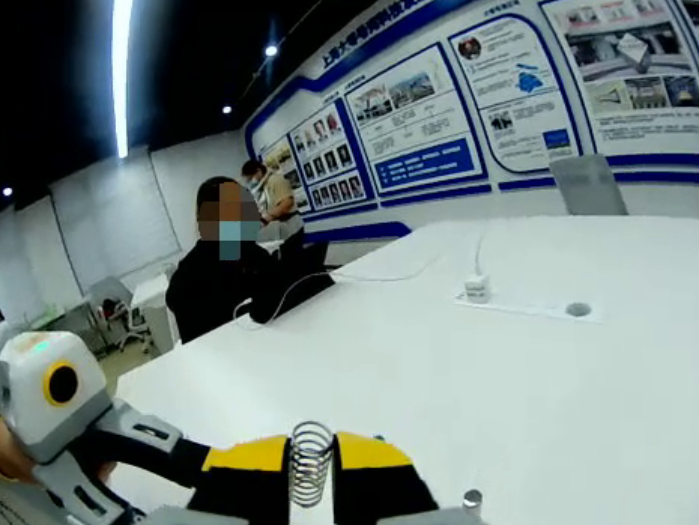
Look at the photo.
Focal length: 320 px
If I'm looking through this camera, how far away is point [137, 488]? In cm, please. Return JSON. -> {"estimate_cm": 22.8}
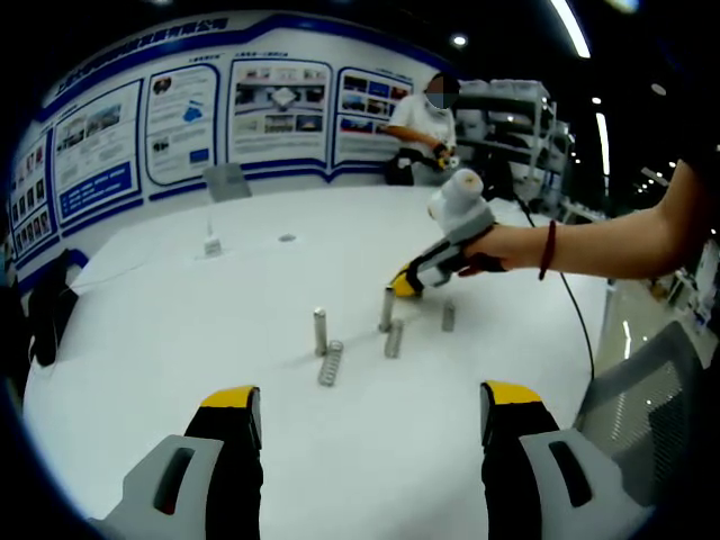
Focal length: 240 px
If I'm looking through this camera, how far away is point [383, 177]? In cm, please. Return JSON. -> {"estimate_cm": 262.2}
